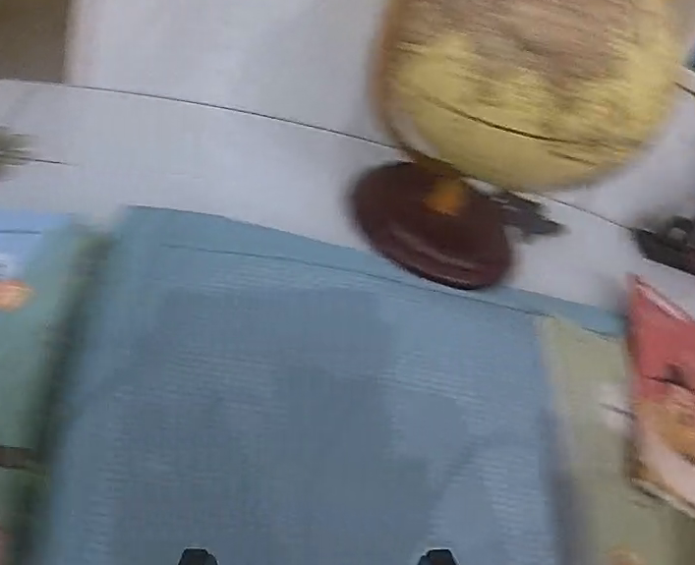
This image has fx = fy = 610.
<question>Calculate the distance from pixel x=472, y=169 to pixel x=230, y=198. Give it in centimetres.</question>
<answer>My estimate is 16.1 cm.</answer>
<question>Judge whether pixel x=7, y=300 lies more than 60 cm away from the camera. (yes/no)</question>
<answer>no</answer>
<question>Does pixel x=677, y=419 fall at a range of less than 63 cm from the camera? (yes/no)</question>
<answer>yes</answer>
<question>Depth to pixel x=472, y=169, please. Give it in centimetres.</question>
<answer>It's 34.5 cm away.</answer>
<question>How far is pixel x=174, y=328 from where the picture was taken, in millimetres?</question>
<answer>Around 300 mm.</answer>
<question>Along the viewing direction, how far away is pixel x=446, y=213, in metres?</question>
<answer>Roughly 0.438 m from the viewpoint.</answer>
